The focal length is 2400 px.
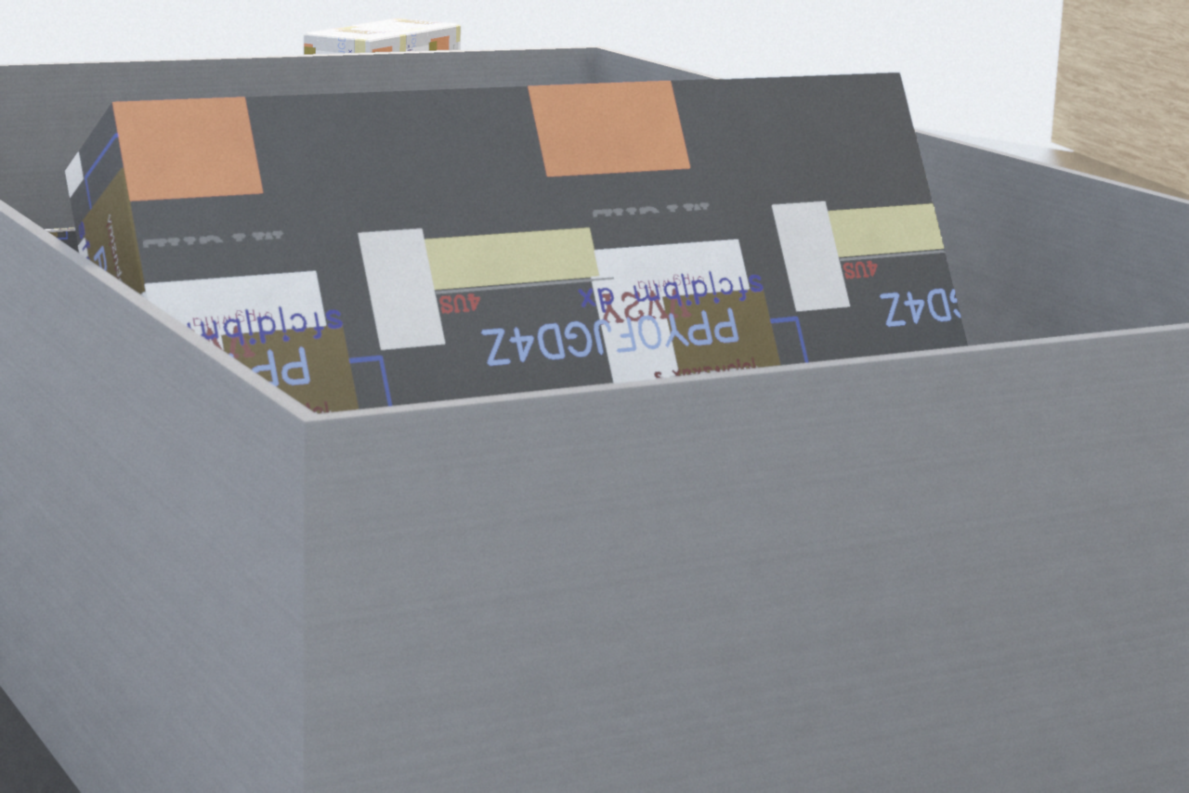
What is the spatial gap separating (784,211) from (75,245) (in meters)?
0.337

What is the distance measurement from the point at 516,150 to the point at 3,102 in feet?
1.221

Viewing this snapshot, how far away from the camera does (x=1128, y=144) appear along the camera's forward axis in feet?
18.806

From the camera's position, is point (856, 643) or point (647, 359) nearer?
point (856, 643)

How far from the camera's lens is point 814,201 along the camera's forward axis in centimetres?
86.6

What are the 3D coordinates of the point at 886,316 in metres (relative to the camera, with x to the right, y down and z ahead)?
(0.105, -0.029, 0.866)

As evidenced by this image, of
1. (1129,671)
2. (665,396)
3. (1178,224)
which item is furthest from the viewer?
(1178,224)

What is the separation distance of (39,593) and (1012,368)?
325mm

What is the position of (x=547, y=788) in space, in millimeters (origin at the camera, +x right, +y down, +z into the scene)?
(-12, 99, 603)

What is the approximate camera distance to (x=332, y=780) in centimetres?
57.3

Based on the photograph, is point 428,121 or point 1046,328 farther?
point 1046,328

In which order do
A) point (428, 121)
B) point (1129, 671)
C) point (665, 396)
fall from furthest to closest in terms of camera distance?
point (428, 121) → point (1129, 671) → point (665, 396)

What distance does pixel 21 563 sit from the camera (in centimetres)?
78.7

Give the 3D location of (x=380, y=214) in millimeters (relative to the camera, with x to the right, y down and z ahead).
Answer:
(-70, -60, 789)

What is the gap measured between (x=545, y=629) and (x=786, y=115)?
0.332 meters

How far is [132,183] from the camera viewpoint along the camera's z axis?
754mm

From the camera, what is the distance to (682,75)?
1159 millimetres

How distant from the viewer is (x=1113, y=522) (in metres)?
0.673

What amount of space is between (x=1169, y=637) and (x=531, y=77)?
1.993 ft

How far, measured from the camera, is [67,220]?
44.22 inches

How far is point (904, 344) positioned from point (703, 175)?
0.315ft

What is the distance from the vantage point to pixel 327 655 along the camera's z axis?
1.850 ft
